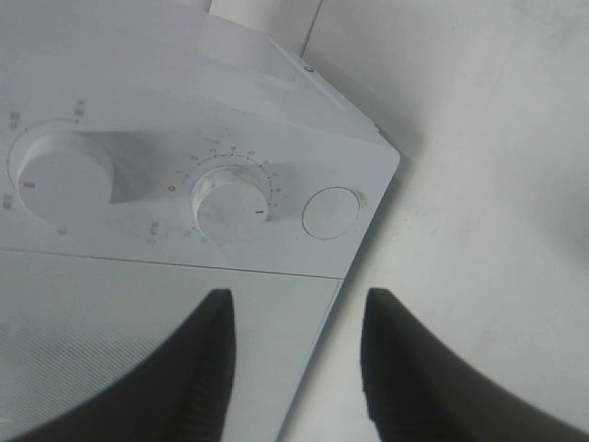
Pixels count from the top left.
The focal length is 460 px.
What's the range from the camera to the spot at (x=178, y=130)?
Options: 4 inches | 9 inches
9 inches
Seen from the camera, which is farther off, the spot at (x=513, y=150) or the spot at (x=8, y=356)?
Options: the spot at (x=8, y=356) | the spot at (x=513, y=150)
the spot at (x=8, y=356)
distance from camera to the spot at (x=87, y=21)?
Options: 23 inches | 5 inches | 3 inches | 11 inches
11 inches
